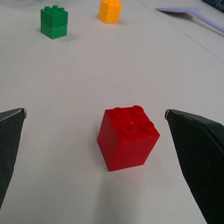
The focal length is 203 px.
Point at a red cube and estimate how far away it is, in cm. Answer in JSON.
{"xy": [129, 136], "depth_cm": 13.9}
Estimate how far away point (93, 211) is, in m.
0.132
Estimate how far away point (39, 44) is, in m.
0.295
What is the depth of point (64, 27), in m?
0.319
